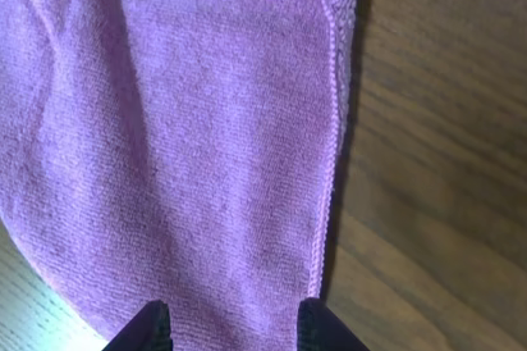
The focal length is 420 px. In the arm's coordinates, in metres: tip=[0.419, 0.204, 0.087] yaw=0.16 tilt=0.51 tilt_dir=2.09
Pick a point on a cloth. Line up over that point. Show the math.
Cloth: at (132, 73)
Going straight down, the gripper lands at: (268, 268)
Error right in the image: about -0.066 m
Error up in the image: about 0.091 m
Image right, in the arm's axes = (cos(yaw), sin(yaw)) = (cos(0.16), sin(0.16)) = (0.987, 0.159)
Image up, in the arm's axes = (-sin(yaw), cos(yaw)) = (-0.159, 0.987)
Move = error right * image right + error up * image up = -0.066 * (0.987, 0.159) + 0.091 * (-0.159, 0.987) = (-0.080, 0.079) m
Goal = tip + move = (0.419, 0.204) + (-0.080, 0.079) = (0.339, 0.283) m
Distance to move = sqrt((-0.080)^2 + 0.079^2) = 0.112 m
Already lined up (within 0.02 m)? 0.112 >= 0.02, so no
